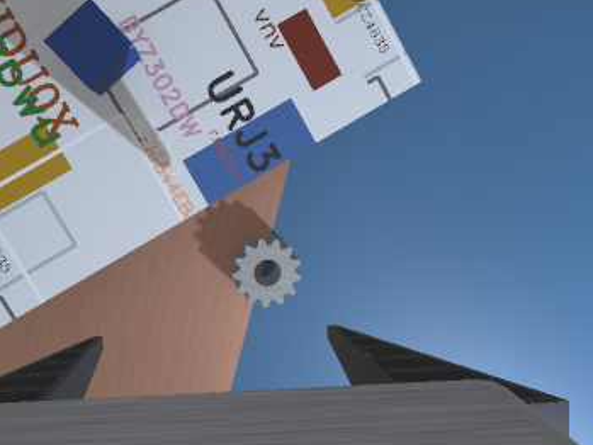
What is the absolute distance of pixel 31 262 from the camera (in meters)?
0.157

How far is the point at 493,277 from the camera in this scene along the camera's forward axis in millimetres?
232

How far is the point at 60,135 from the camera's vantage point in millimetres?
152

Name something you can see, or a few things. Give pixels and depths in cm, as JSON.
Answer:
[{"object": "book", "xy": [197, 9], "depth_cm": 15.8}, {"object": "block", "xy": [94, 48], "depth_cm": 13.1}, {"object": "gear", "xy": [267, 282], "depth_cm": 19.3}]

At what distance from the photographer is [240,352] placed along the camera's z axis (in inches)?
8.05

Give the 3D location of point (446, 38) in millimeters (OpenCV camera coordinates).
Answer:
(68, -88, 207)

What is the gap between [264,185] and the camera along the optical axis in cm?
19.5

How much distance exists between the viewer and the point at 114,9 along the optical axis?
0.149 metres

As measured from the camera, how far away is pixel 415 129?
210 millimetres

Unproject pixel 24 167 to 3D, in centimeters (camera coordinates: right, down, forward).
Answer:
(-11.0, -2.2, 15.0)

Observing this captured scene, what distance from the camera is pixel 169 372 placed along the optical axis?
0.197 meters
